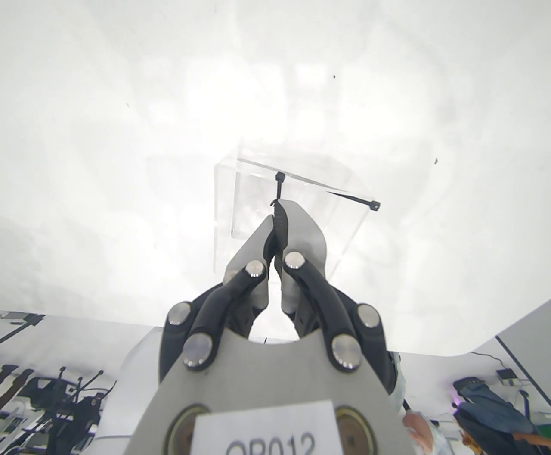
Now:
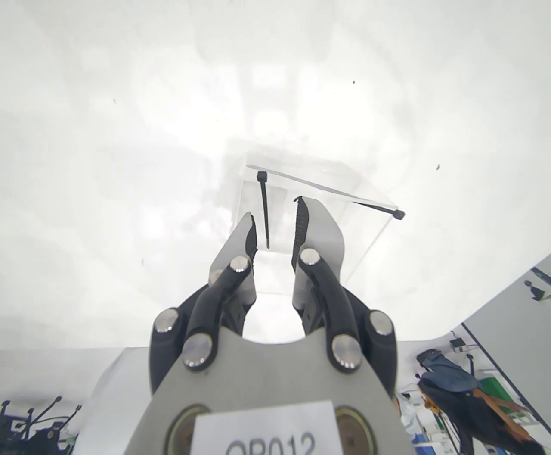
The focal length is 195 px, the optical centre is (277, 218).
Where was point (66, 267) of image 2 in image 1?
[97, 248]
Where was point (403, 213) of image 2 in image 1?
[378, 203]
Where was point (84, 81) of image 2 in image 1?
[103, 90]
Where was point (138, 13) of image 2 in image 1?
[140, 32]
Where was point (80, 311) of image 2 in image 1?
[108, 287]
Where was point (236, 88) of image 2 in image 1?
[224, 89]
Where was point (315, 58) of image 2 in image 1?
[293, 58]
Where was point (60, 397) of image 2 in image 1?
[102, 371]
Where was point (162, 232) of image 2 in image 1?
[169, 220]
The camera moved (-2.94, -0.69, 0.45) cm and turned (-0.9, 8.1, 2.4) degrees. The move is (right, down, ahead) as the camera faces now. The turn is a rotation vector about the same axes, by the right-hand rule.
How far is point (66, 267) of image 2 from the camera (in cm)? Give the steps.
In image 1: (97, 248)
Lens distortion: too large to triangulate
Depth by eye ≈ 17.3 cm
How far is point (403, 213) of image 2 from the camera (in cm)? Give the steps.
In image 1: (378, 203)
Lens distortion: small
Corrected for the turn = (378, 203) rotated by (0.9, -8.1, -2.4) degrees = (345, 197)
Shift in x = 345 − 403 = -58 px
Pixels from centre = 345 − 277 = 68 px
Depth = (focal length × move right − pixels from centre × move ahead) ÷ shift = (195 × (-2.94) − 68 × 0.45) ÷ (-58) = (-573.3 − 30.6) ÷ (-58) = -603.9 ÷ (-58) = 10.4 cm
